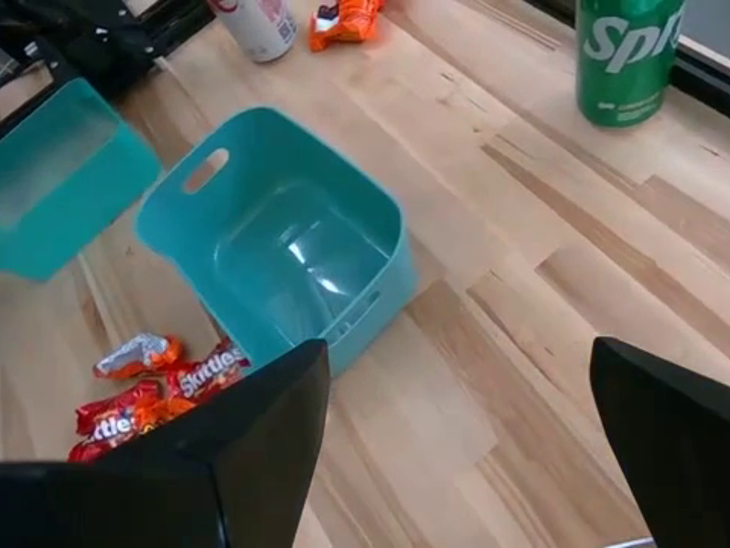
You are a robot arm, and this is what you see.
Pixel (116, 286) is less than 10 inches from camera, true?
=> no
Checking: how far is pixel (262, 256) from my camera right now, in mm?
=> The depth is 438 millimeters.
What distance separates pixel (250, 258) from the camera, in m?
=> Around 0.442 meters.
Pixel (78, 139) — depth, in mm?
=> 578 millimeters from the camera.
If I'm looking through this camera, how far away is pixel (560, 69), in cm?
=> The depth is 40.6 centimeters.
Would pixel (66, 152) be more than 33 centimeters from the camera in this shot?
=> yes
